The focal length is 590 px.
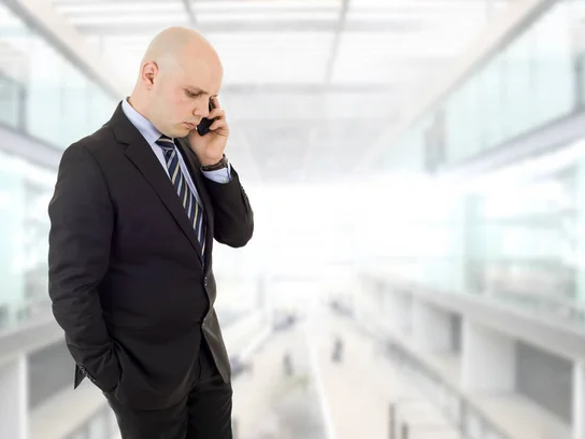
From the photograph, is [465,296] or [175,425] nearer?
[175,425]

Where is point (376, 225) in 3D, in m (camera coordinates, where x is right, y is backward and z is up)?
(1.26, -8.83, -0.09)

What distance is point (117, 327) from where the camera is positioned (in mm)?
1108

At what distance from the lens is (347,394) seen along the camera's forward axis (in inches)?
253

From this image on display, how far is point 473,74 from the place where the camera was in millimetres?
4755

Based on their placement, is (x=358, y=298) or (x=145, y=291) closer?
(x=145, y=291)

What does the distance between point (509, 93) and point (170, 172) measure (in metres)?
3.50

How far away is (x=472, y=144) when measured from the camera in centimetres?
509

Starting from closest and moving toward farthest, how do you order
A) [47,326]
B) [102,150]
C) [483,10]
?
[102,150] < [47,326] < [483,10]

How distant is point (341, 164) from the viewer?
700 cm

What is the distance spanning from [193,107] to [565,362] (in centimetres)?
439

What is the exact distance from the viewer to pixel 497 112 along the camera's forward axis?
4341 mm

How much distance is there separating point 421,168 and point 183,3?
4243 mm

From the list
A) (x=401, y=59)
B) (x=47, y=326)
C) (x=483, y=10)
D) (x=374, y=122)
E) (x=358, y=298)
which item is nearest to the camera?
(x=47, y=326)

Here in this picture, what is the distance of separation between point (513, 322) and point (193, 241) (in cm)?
345

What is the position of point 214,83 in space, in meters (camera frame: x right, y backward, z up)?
(-0.15, -1.12, 0.26)

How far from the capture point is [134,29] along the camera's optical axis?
138 inches

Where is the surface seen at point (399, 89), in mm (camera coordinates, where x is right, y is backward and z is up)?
(961, -5319, 1164)

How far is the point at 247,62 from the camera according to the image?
434cm

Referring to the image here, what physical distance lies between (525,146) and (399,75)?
4.78 ft

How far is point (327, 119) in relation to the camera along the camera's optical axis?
5.51 m

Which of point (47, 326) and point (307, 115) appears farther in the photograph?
point (307, 115)

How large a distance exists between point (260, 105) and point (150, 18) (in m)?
1.56
